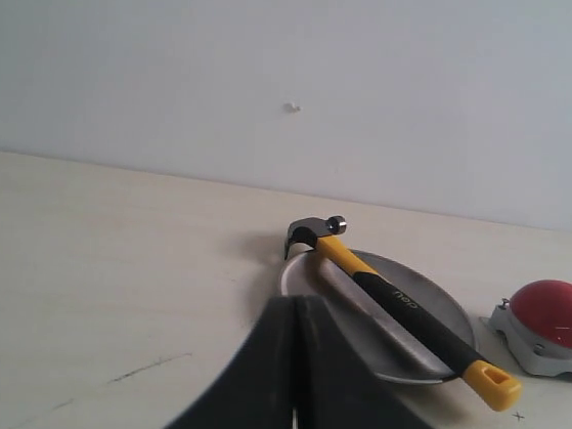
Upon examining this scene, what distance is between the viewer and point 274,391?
7.8 centimetres

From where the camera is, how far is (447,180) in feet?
2.471

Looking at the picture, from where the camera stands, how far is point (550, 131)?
0.736 m

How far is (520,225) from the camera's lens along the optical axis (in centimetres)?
82.3

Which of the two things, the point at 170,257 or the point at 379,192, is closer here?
the point at 170,257

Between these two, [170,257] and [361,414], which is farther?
[170,257]

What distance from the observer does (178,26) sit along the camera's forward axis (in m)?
0.574

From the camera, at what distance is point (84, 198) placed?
22.88 inches

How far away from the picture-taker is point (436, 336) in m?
0.439

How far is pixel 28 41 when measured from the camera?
559 millimetres

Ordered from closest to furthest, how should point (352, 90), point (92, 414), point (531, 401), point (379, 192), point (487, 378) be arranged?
1. point (92, 414)
2. point (487, 378)
3. point (531, 401)
4. point (352, 90)
5. point (379, 192)

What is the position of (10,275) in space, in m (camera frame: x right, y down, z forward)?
(-0.235, 0.052, 0.440)

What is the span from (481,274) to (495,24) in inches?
12.61

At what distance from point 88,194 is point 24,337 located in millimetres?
238

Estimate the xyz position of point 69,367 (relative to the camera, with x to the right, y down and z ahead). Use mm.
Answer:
(-155, 109, 370)

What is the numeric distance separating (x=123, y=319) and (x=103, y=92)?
0.304 metres

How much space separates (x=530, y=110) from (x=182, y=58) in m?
0.485

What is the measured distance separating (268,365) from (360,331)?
0.409 m

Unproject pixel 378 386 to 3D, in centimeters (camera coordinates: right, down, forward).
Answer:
(1.4, 2.7, 8.0)

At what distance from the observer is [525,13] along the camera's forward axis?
0.635 metres

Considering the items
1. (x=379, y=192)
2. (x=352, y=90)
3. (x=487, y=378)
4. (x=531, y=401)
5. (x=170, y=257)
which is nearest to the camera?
(x=487, y=378)

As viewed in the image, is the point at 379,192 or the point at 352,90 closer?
the point at 352,90

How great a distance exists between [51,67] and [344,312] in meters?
0.425
